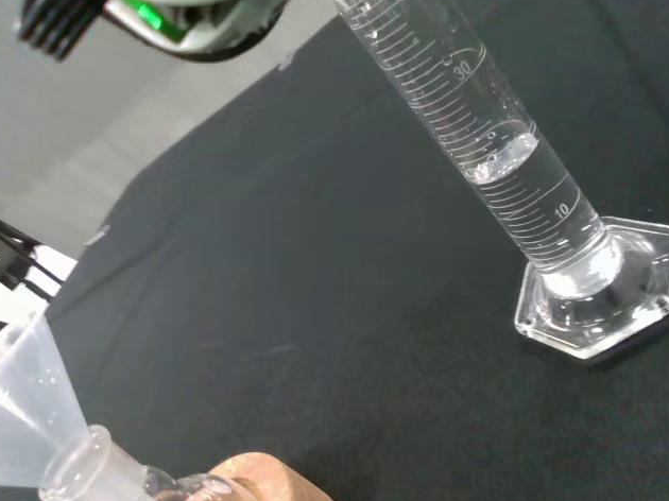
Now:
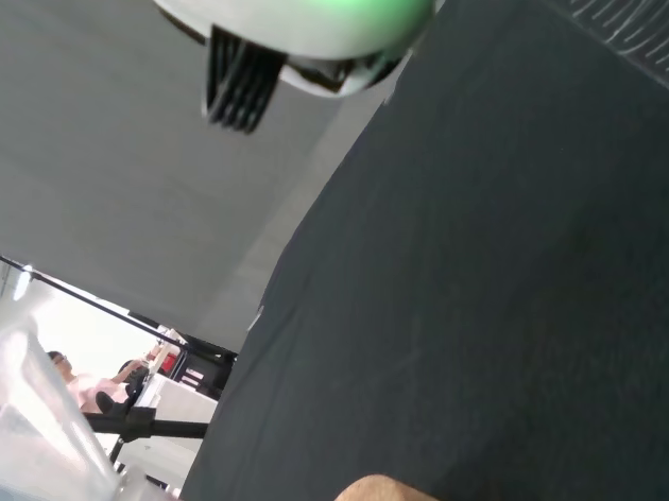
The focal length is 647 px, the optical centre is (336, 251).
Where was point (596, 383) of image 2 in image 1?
[431, 421]
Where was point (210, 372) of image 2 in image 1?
[7, 256]
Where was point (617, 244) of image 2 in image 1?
[465, 324]
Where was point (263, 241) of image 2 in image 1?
[104, 142]
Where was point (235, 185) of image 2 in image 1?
[88, 75]
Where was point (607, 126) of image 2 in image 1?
[477, 224]
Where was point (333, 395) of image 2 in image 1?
[198, 354]
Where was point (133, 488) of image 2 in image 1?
[103, 448]
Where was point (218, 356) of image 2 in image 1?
[18, 241]
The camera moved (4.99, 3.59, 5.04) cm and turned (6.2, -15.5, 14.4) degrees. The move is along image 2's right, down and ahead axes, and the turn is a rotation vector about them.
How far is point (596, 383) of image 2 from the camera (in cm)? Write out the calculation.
Match in image 1: (431, 421)
Lens distortion: small
Corrected for the turn = (431, 421) rotated by (-6.2, 15.5, -14.4) degrees = (683, 461)
Shift in x = 683 − 596 = 87 px
Pixels from centre = 683 − 336 = 347 px
Depth = (focal length × move right − pixels from centre × move ahead) ÷ shift = (647 × 4.99 − 347 × 5.04) ÷ 87 = (3228.53 − 1748.88) ÷ 87 = 1479.65 ÷ 87 = 17.0 cm
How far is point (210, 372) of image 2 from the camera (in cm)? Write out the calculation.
Match in image 1: (7, 256)
Lens distortion: small
Corrected for the turn = (7, 256) rotated by (-6.2, 15.5, -14.4) degrees = (220, 377)
Shift in x = 220 − 210 = 10 px
Pixels from centre = 220 − 336 = -116 px
Depth = (focal length × move right − pixels from centre × move ahead) ÷ shift = (647 × 4.99 − (-116) × 5.04) ÷ 10 = (3228.53 − (-584.64)) ÷ 10 = 3813.17 ÷ 10 = 381.3 cm
